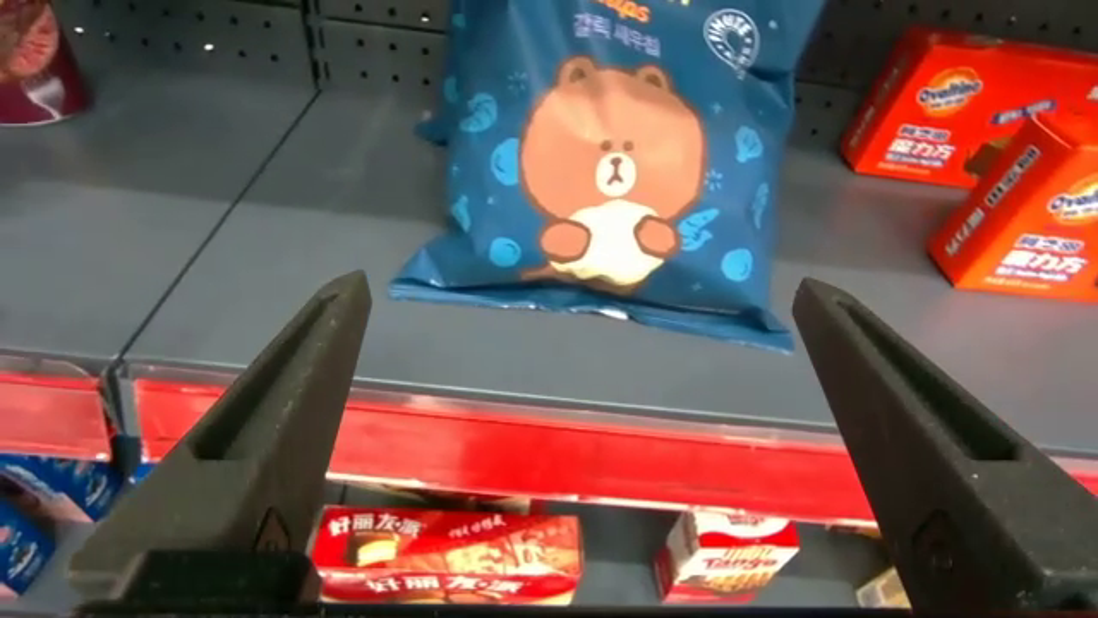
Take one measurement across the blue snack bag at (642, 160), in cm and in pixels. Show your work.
True size ≈ 16.9 cm
Opposite edges: (448, 143), (777, 173)
Size in pixels = √((777 − 448)² + (173 − 143)²) = 330 px
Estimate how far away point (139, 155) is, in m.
0.359
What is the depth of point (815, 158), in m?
0.476
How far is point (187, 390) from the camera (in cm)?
24.7
